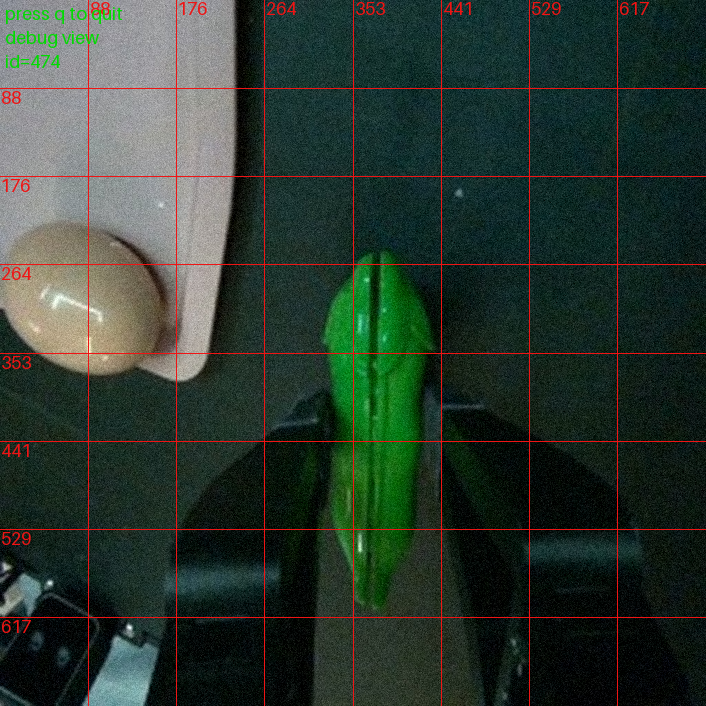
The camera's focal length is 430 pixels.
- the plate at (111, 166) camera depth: 16.9 centimeters
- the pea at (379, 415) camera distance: 12.3 centimeters
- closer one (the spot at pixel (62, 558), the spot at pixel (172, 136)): The spot at pixel (172, 136)
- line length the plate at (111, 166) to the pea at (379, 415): 13.2 centimeters
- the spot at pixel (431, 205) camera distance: 14.3 centimeters
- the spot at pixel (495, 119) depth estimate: 13.0 centimeters
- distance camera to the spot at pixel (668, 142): 12.0 centimeters
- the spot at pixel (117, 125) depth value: 16.3 centimeters
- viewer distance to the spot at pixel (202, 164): 15.2 centimeters
